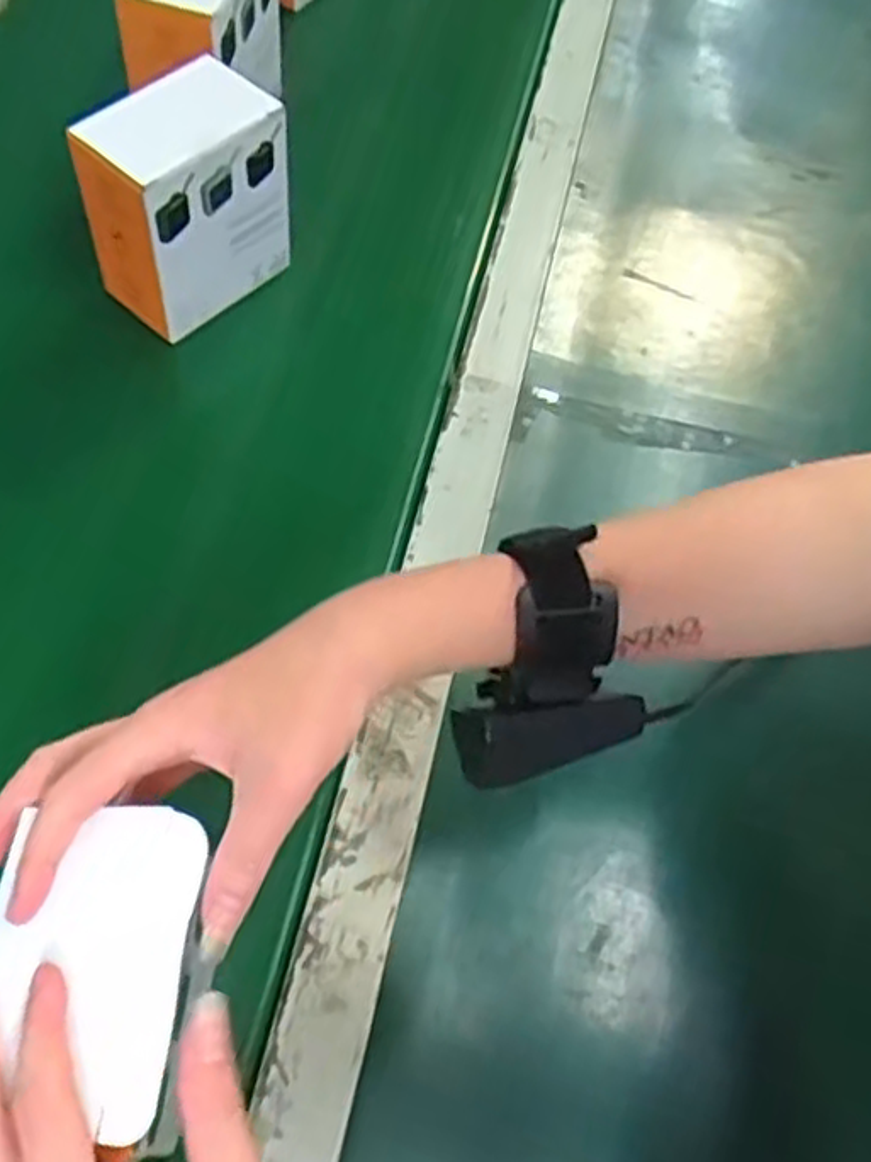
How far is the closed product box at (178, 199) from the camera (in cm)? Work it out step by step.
Edges: (179, 67), (178, 343)
Real size ≈ 15.7 cm
Size in the image = √((179 − 178)² + (343 − 67)²) = 276 px
Focal length ≈ 1000 px
Distance = focal length × real size / size in the image = 1000 × 15.7 / 276 = 56.9 cm
